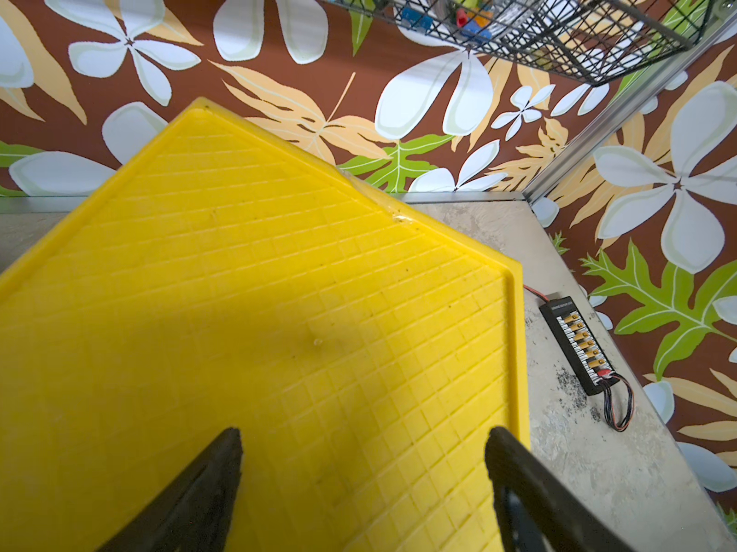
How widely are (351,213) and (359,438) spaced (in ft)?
0.325

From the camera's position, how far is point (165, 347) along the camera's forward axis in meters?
0.104

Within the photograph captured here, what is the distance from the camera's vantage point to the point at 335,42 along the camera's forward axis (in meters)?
0.307

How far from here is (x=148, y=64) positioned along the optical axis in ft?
0.891

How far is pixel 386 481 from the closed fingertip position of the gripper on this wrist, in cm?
2.6

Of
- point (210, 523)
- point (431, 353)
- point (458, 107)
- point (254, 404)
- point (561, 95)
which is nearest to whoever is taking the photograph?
point (210, 523)

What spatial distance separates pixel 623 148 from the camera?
567mm

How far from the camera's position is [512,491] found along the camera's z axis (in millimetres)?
82

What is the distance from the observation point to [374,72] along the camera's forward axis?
1.142 ft

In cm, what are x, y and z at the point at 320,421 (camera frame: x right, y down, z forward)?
(-1.7, 4.9, 11.2)

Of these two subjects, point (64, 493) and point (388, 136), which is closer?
point (64, 493)

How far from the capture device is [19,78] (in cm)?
25.1

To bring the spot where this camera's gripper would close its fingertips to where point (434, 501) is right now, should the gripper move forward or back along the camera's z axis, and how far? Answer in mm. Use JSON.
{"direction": "forward", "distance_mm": 18}

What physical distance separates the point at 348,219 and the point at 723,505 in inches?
30.47

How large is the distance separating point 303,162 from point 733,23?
676 mm

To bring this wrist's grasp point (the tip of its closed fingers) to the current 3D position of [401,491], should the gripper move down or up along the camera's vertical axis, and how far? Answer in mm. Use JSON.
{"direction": "down", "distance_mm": 23}

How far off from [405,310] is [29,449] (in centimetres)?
12.8

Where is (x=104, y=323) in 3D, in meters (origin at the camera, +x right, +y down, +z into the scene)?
(-0.085, 0.014, 0.101)

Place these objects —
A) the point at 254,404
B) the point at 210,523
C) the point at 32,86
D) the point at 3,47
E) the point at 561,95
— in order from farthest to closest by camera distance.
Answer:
1. the point at 561,95
2. the point at 32,86
3. the point at 3,47
4. the point at 254,404
5. the point at 210,523

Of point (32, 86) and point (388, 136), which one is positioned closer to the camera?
point (32, 86)

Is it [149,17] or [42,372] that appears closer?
[42,372]

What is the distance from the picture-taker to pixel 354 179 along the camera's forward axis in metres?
0.169

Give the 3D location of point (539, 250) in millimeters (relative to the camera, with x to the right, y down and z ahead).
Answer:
(332, -46, 600)

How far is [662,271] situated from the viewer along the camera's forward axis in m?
0.539

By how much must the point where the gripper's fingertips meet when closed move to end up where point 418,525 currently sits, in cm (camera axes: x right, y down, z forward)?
(1.7, 3.2, 1.3)

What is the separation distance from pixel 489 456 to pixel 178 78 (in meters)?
0.367
